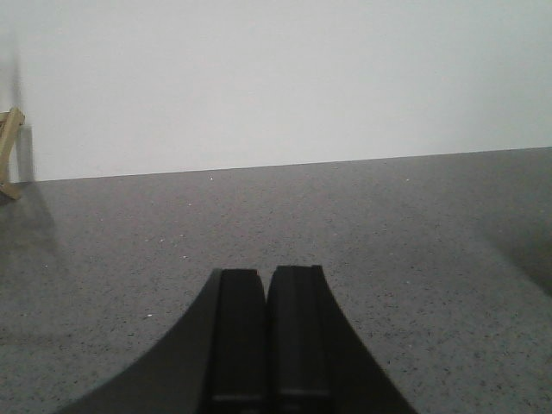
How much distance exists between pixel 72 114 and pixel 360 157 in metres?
0.473

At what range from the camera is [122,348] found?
11.91 inches

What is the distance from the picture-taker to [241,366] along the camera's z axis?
0.077 metres

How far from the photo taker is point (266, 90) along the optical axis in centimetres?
67.8

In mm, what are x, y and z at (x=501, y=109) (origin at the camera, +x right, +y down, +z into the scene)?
(377, -129, 690)

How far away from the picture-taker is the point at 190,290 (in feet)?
1.210

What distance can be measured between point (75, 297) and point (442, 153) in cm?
59.0

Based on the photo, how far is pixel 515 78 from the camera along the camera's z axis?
26.53 inches

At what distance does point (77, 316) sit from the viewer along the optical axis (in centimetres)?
34.2

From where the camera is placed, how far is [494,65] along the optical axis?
667mm

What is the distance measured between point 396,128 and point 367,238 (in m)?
0.319

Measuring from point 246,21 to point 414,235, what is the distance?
40.7 centimetres

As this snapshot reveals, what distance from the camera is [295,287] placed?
0.098 meters

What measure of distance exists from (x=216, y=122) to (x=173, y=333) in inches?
24.79

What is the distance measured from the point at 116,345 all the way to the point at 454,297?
0.837 ft

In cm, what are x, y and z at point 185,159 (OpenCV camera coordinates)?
(-13.6, -5.1, 71.4)

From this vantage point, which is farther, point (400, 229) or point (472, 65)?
point (472, 65)

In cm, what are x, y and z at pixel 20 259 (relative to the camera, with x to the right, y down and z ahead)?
(-25.5, 7.2, 44.6)

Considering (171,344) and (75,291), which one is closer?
(171,344)

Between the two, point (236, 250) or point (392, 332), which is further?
point (236, 250)

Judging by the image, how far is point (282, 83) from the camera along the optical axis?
67.4cm

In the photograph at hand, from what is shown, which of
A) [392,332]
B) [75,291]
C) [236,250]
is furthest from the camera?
[236,250]

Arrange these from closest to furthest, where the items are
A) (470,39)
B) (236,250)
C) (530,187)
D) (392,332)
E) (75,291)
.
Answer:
(392,332), (75,291), (236,250), (530,187), (470,39)
